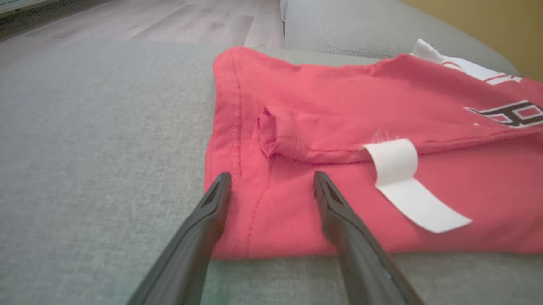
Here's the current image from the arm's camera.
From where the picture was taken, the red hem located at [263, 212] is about 10.0cm away.
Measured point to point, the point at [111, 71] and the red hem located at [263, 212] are 21.9cm apart.
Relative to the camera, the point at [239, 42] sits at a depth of 137.6cm.
